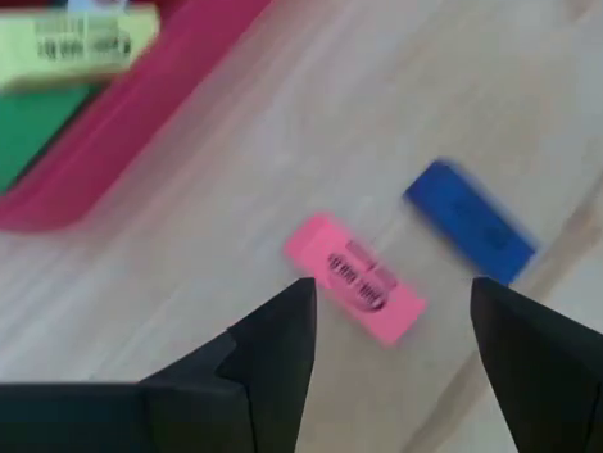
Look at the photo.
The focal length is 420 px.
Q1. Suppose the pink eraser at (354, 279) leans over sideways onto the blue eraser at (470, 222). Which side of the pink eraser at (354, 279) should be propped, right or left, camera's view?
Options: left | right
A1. right

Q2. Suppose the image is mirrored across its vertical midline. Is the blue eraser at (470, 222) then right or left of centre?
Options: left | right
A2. left

